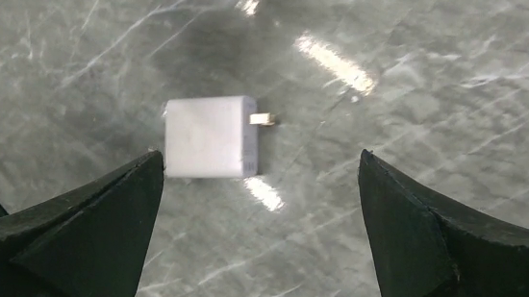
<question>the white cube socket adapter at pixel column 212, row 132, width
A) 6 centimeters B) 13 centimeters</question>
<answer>A)</answer>
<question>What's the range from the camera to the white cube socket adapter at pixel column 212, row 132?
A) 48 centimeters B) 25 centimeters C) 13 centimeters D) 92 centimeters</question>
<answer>B)</answer>
